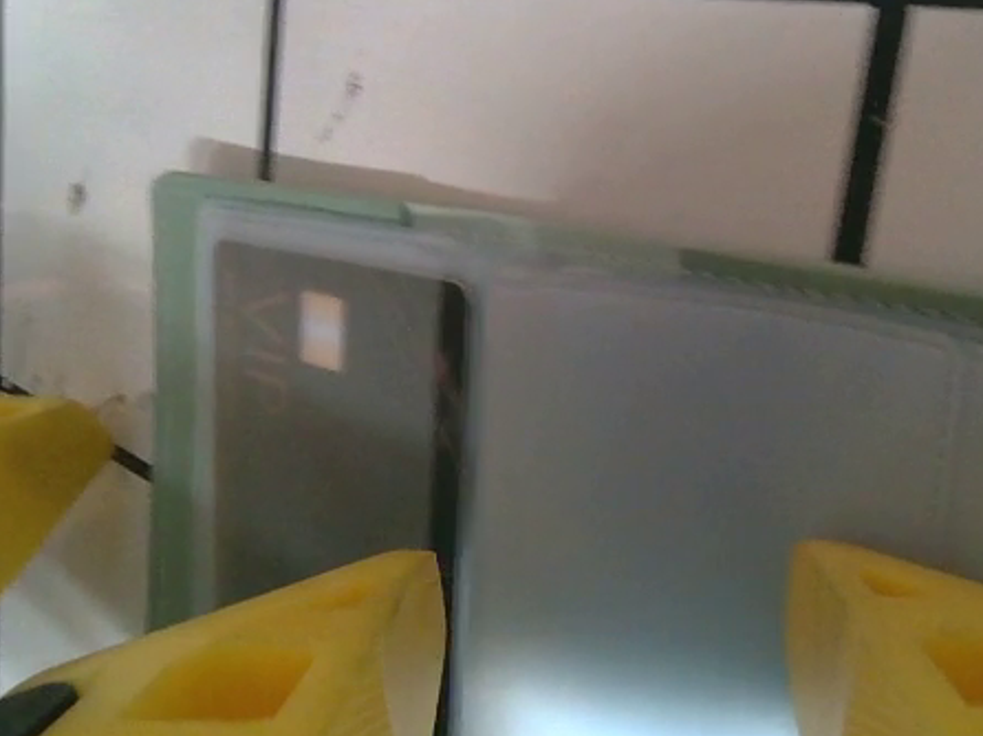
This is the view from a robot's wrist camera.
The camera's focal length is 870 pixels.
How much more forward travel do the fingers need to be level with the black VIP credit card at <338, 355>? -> 0.040 metres.
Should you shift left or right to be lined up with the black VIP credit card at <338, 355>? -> Left.
